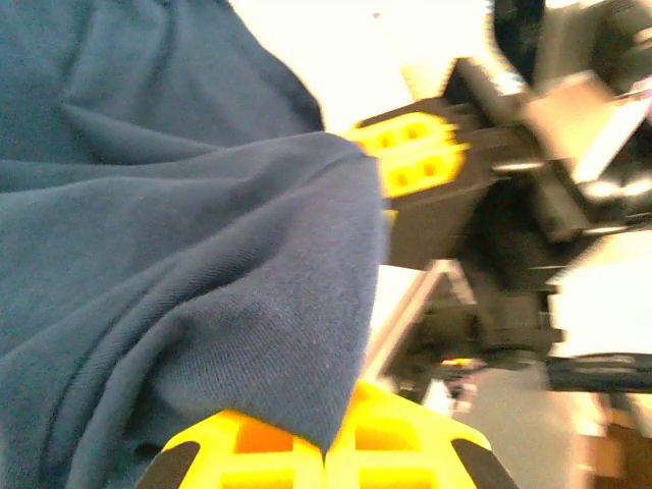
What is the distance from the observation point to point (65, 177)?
224 millimetres

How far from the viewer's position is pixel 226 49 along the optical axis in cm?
36.8

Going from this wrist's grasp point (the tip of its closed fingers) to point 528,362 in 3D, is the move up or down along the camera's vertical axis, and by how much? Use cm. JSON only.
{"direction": "down", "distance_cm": 8.0}

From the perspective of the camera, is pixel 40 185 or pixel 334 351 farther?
pixel 40 185

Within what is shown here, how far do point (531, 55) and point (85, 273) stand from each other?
0.194m

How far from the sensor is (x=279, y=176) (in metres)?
0.146

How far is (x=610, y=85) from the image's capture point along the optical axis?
0.402ft

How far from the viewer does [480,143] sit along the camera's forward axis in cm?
15.2

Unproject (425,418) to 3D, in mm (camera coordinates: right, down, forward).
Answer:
(18, 30, 70)

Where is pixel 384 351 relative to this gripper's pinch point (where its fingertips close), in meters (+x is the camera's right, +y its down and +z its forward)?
(0.068, 0.078, 0.335)

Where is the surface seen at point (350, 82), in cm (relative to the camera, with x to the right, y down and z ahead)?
(3.9, -20.7, 50.3)

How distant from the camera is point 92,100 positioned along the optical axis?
253 millimetres

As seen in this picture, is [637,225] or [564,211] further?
[637,225]

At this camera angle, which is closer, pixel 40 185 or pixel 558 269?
pixel 558 269

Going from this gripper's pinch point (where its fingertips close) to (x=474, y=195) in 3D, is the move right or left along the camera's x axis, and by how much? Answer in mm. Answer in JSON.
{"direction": "right", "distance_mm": 55}

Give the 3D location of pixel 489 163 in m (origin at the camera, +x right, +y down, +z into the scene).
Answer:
(0.062, -0.030, 0.146)

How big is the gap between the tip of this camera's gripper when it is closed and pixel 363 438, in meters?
0.022

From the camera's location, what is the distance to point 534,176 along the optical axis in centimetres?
15.0

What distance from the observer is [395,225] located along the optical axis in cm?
15.2

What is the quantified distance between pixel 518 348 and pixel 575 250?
0.933ft

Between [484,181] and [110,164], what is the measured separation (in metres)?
0.219

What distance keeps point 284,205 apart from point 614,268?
2.250 ft

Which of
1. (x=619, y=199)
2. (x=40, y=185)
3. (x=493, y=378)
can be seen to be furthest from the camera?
(x=493, y=378)

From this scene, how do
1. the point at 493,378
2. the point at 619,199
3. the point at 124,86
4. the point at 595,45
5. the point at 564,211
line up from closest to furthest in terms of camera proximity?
1. the point at 595,45
2. the point at 564,211
3. the point at 619,199
4. the point at 124,86
5. the point at 493,378

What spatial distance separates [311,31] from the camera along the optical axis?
0.469 meters

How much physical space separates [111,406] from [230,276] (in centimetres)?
4.4

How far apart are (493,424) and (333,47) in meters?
0.552
